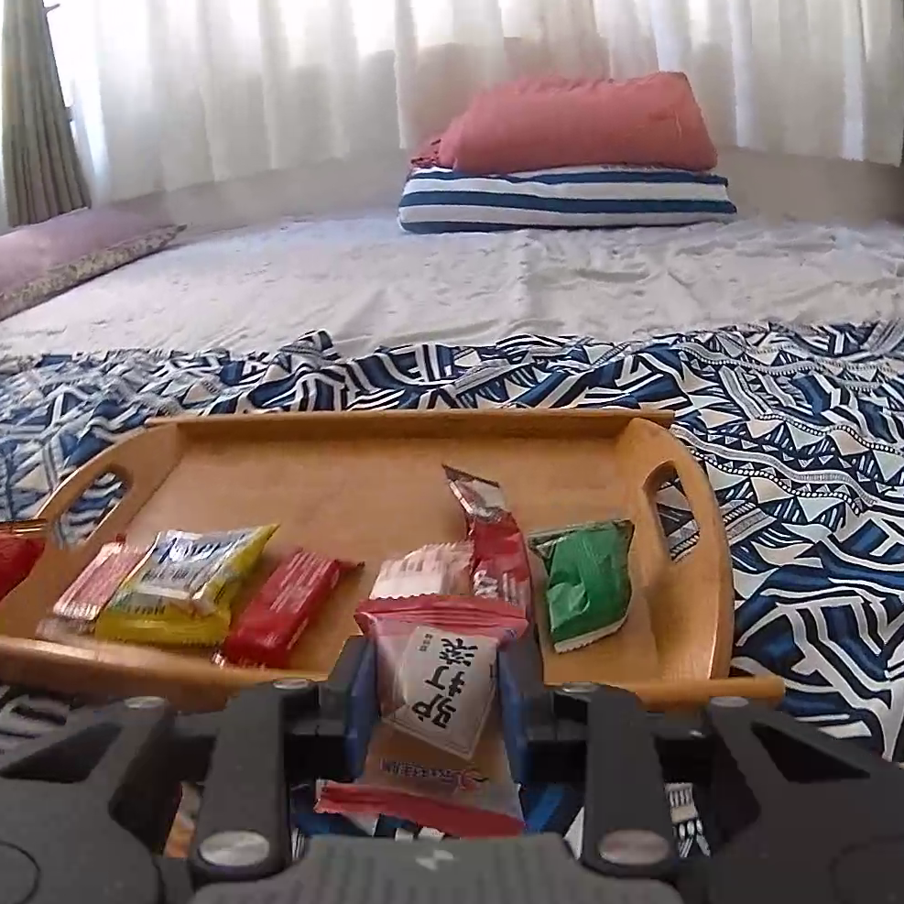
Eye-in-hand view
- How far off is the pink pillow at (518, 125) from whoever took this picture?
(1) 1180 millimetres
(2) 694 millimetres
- 1
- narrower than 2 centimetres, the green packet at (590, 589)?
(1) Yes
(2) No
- 2
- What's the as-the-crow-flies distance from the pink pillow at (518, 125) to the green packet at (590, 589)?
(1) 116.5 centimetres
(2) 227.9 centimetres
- 1
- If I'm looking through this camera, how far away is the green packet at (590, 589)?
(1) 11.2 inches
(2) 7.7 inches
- 1
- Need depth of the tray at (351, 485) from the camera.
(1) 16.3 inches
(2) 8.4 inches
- 1
